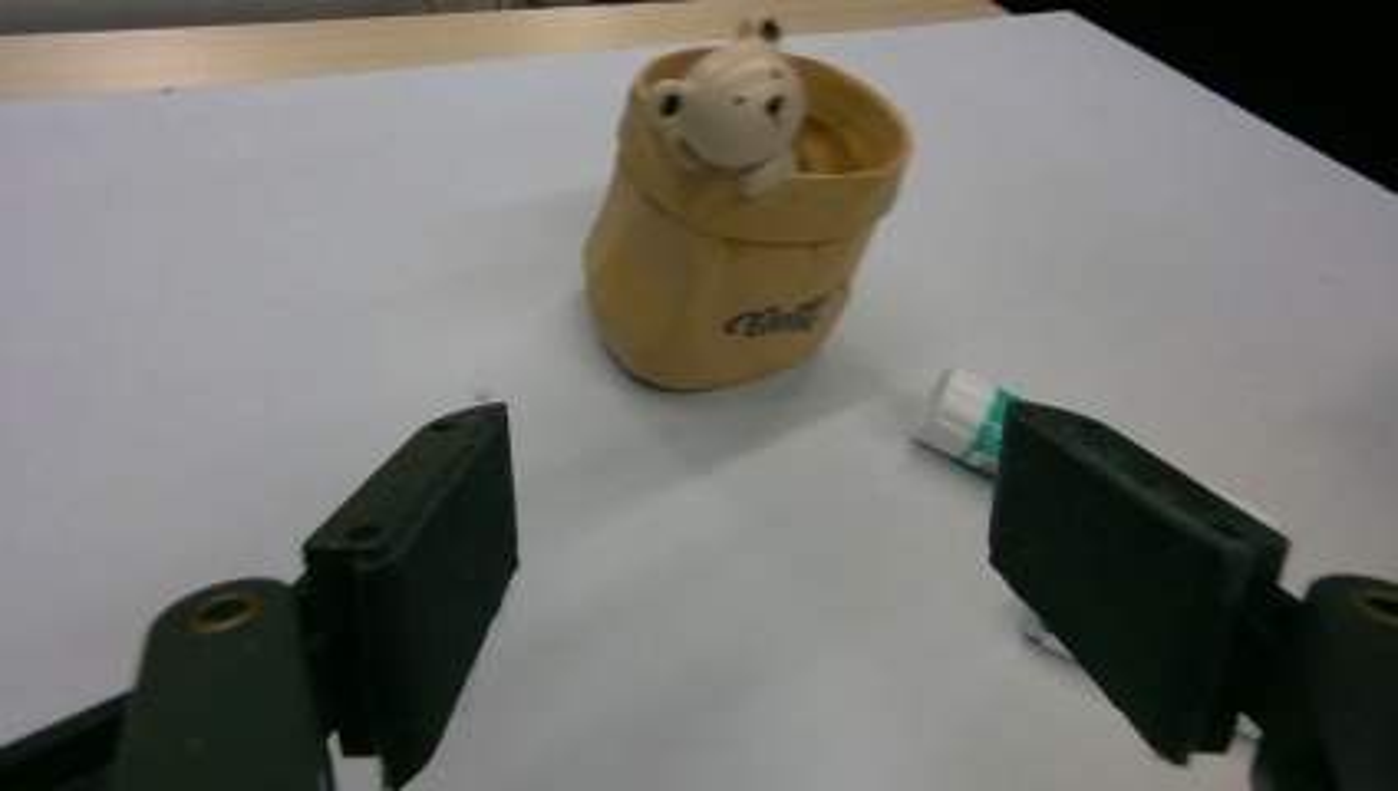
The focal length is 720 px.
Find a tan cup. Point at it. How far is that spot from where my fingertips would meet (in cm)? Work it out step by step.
Where the fingertips would meet: pixel (759, 443), depth ~ 11.4 cm
Tan cup: pixel (720, 268), depth ~ 18.8 cm
Ahead = object depth - fingertip depth = 18.8 - 11.4 = 7.4 cm
Right of the fingertips ~ -0.4 cm
Down from the fingertips ~ -4.1 cm
Total distance = sqrt(ahead**2 + right**2 + down**2) = sqrt(7.4**2 + (-0.4)**2 + (-4.1)**2) = 8.5 cm
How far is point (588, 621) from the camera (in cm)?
17.0
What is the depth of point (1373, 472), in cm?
26.0
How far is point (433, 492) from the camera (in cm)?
7.4
